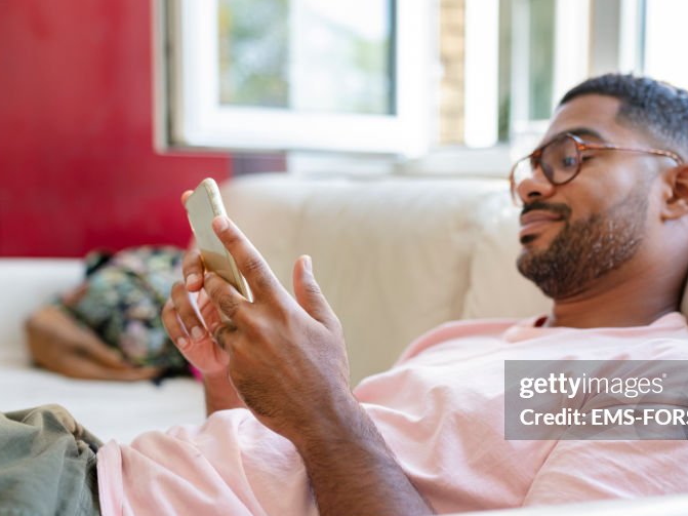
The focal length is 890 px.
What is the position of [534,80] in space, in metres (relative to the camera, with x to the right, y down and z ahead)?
(0.57, -0.53, 2.66)

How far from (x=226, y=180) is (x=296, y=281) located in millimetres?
2404

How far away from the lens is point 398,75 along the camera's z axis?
2852 millimetres

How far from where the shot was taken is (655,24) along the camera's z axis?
2006 millimetres

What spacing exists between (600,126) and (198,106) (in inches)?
63.0

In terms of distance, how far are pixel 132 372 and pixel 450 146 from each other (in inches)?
49.5

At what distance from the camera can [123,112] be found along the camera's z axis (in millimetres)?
3264

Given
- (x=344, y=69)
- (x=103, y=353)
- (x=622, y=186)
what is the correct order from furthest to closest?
(x=344, y=69) → (x=103, y=353) → (x=622, y=186)

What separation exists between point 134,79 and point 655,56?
6.39 feet

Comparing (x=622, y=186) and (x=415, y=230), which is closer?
(x=622, y=186)

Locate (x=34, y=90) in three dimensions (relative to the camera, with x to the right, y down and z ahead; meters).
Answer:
(-1.06, -0.57, 3.17)

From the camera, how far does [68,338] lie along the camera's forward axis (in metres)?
2.45

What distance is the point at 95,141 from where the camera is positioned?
10.6ft

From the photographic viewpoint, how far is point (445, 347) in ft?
4.59

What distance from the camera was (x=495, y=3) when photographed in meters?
2.79

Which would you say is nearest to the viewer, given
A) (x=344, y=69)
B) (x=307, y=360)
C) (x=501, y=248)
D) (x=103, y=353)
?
(x=307, y=360)

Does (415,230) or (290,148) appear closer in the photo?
(415,230)

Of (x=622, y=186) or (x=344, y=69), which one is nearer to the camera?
(x=622, y=186)

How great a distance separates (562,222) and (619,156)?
131mm

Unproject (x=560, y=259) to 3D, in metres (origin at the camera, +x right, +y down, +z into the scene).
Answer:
(0.32, 0.00, 1.29)

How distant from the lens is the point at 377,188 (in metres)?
2.18

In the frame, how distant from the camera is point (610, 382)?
101 cm

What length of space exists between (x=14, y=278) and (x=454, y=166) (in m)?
1.35
